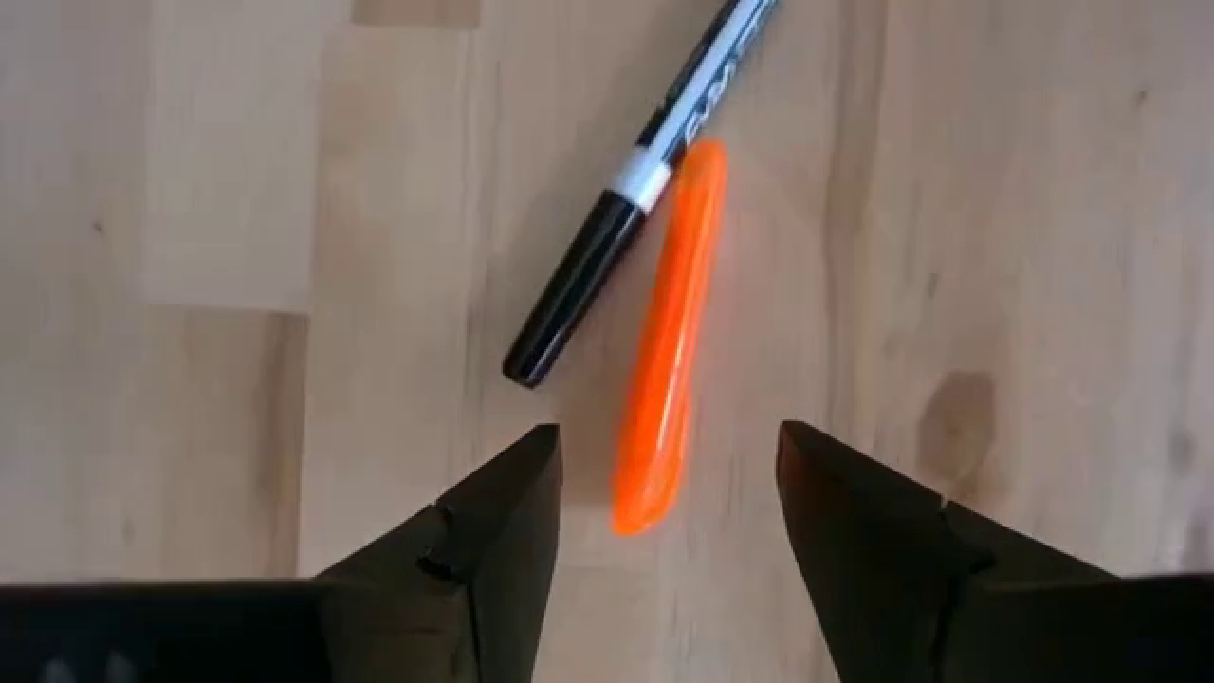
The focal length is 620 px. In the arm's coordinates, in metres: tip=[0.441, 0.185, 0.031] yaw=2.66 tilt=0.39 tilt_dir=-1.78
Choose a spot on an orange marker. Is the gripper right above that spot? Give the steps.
Orange marker: at (647, 467)
Going straight down, the gripper lands at: (682, 426)
Gap right in the picture ≈ -0.007 m
Gap up in the picture ≈ -0.008 m
Picture right, in the arm's axes = (cos(yaw), sin(yaw)) = (cos(2.66), sin(2.66)) = (-0.886, 0.463)
Picture up, in the arm's axes = (-sin(yaw), cos(yaw)) = (-0.463, -0.886)
Move = gap right × picture right + gap up × picture up = -0.007 × (-0.886, 0.463) + (-0.008) × (-0.463, -0.886) = (0.010, 0.004) m
Target = tip + move = (0.441, 0.185) + (0.010, 0.004) = (0.451, 0.189) m
Distance to move = √(0.010² + 0.004²) = 0.011 m
Lined up (within 0.02 m)? 0.011 < 0.02, so yes
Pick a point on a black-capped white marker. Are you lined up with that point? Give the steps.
Black-capped white marker: at (626, 202)
Going straight down, the gripper lands at: (682, 426)
Gap right in the picture ≈ -0.011 m
Gap up in the picture ≈ 0.049 m
Picture right, in the arm's axes = (cos(yaw), sin(yaw)) = (cos(2.66), sin(2.66)) = (-0.886, 0.463)
Picture up, in the arm's axes = (-sin(yaw), cos(yaw)) = (-0.463, -0.886)
Move = gap right × picture right + gap up × picture up = -0.011 × (-0.886, 0.463) + 0.049 × (-0.463, -0.886) = (-0.013, -0.049) m
Target = tip + move = (0.441, 0.185) + (-0.013, -0.049) = (0.428, 0.136) m
Distance to move = √((-0.013)² + (-0.049)²) = 0.051 m
Lined up (within 0.02 m)? 0.051 ≥ 0.02, so no
